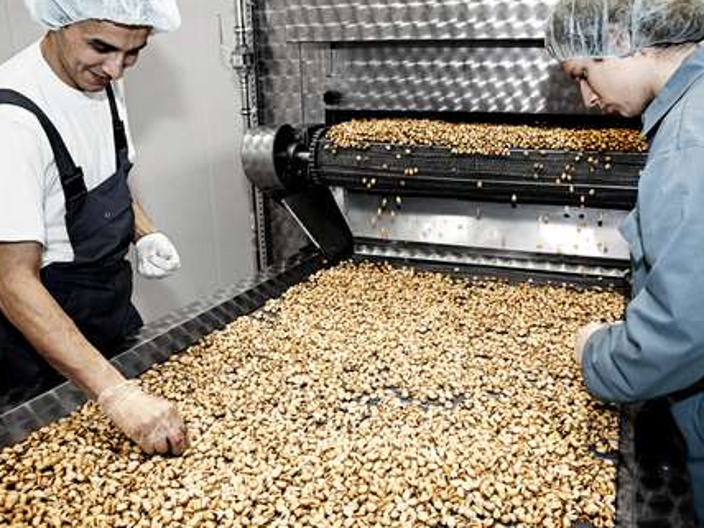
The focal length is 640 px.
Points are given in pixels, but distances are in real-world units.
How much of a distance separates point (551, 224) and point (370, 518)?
1.57 meters

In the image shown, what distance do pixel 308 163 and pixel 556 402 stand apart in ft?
4.33

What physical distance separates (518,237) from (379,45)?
3.24ft

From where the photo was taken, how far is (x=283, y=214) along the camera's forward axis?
2.98 meters

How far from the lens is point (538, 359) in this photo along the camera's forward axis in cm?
187

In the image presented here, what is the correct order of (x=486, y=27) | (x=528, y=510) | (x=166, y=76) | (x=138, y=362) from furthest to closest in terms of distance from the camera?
(x=166, y=76), (x=486, y=27), (x=138, y=362), (x=528, y=510)

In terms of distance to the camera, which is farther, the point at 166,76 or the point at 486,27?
the point at 166,76

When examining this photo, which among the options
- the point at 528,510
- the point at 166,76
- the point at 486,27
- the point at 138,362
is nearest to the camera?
the point at 528,510

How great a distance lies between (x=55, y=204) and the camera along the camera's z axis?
1.71 metres

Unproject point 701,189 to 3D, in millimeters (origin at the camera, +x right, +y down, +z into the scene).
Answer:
(616, -130, 1090)

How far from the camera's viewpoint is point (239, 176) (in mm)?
4088

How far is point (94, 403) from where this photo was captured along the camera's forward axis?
1693 mm

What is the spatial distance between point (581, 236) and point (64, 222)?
1793 mm

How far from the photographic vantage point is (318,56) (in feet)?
8.88

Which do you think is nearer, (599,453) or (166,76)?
(599,453)

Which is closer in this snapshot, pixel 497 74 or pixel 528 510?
pixel 528 510

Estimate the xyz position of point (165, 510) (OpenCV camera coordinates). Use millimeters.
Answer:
(-365, 484, 1314)

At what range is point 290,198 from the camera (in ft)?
8.44

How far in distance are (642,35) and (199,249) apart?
292 centimetres

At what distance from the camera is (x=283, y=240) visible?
3033 millimetres

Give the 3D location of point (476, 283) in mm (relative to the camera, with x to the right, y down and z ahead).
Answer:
(486, 77, 2489)

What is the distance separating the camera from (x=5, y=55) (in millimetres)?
2528

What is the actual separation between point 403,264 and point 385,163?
0.53m
